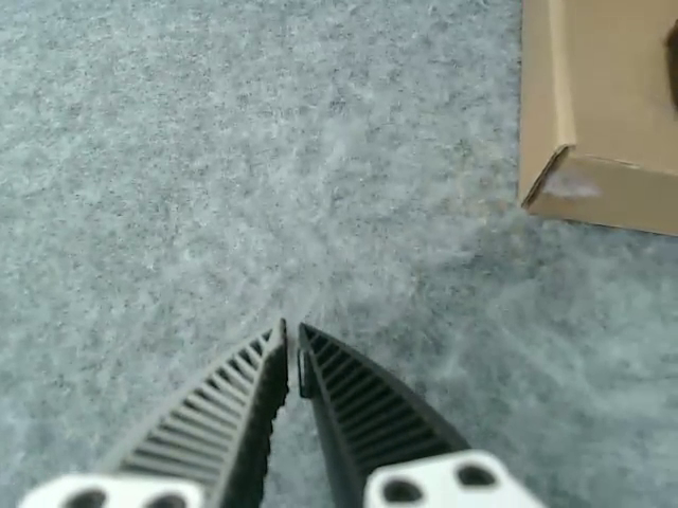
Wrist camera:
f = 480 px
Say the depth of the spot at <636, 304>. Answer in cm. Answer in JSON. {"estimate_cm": 16.6}
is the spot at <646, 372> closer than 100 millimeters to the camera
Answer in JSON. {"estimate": false}
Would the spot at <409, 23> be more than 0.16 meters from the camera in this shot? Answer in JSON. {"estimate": true}
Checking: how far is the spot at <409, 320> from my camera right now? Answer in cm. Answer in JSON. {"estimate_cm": 16.7}
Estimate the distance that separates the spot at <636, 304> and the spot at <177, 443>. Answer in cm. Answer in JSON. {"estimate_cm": 15.5}
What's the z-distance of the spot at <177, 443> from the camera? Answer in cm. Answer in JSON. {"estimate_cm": 8.7}
